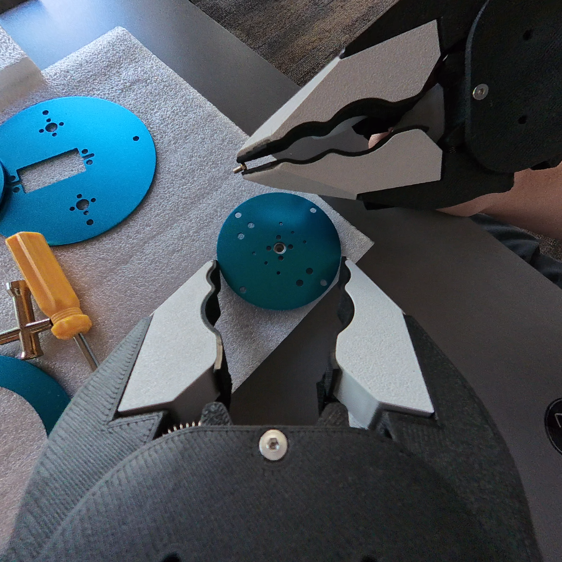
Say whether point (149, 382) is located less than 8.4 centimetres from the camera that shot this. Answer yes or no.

Yes

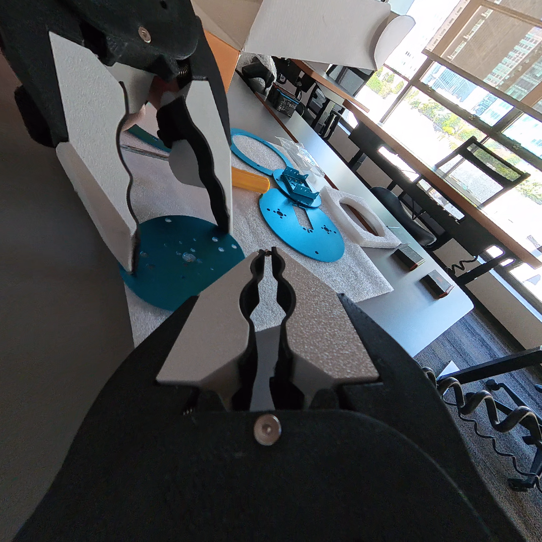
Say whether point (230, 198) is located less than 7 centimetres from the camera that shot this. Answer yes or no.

No

